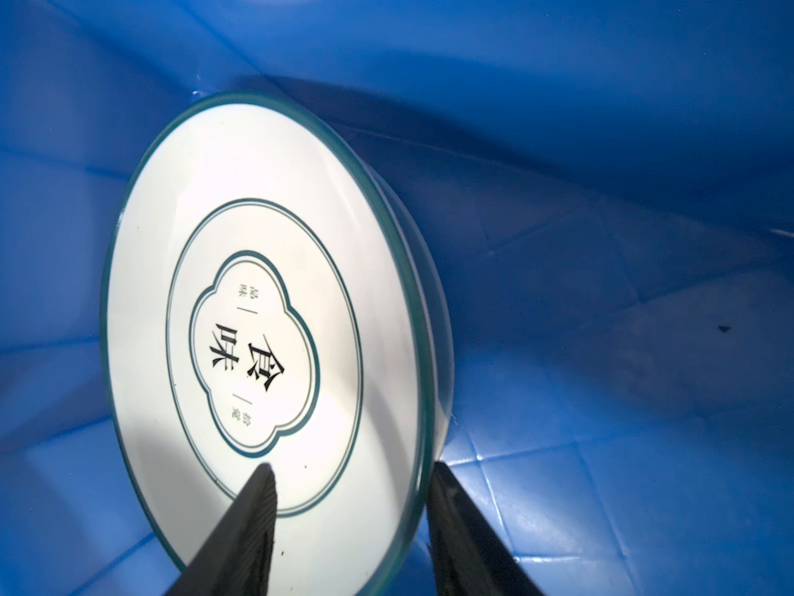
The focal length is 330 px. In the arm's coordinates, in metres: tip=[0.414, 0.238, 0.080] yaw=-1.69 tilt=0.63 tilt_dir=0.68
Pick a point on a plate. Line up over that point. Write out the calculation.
Plate: pixel (278, 332)
Going straight down, the gripper lands at: (369, 454)
Gap right in the picture ≈ -0.045 m
Gap up in the picture ≈ 0.033 m
Picture right, in the arm's axes = (cos(yaw), sin(yaw)) = (cos(-1.69), sin(-1.69)) = (-0.119, -0.993)
Picture up, in the arm's axes = (-sin(yaw), cos(yaw)) = (0.993, -0.119)
Move = gap right × picture right + gap up × picture up = -0.045 × (-0.119, -0.993) + 0.033 × (0.993, -0.119) = (0.038, 0.041) m
New position = tip + move = (0.414, 0.238) + (0.038, 0.041) = (0.452, 0.279) m
Length of the move = √(0.038² + 0.041²) = 0.056 m
Lined up before moving (within 0.02 m)? 0.056 ≥ 0.02, so no
